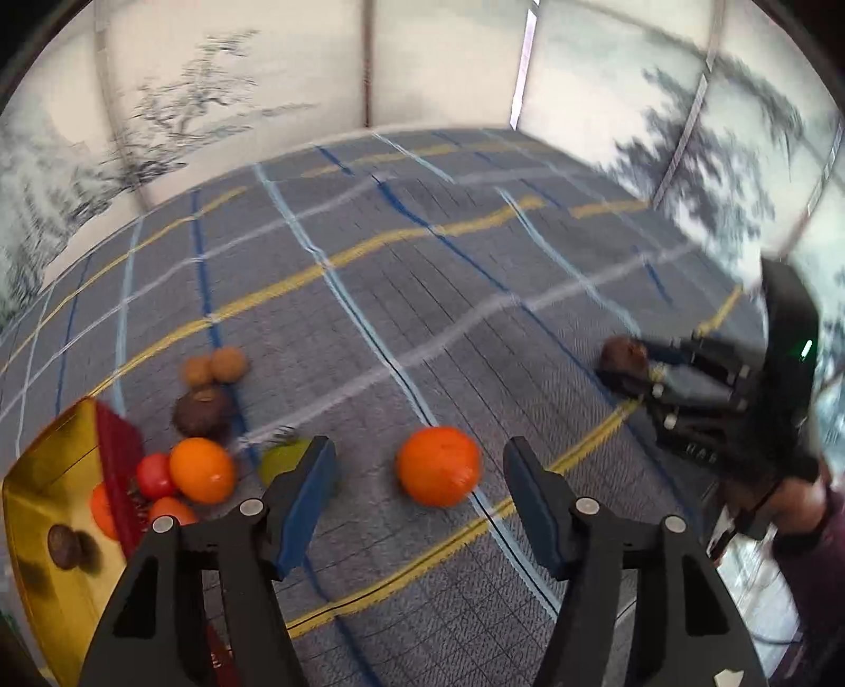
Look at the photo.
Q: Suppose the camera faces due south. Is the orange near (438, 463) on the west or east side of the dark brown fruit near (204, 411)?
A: west
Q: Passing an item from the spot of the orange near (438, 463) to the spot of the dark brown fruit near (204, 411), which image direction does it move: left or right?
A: left
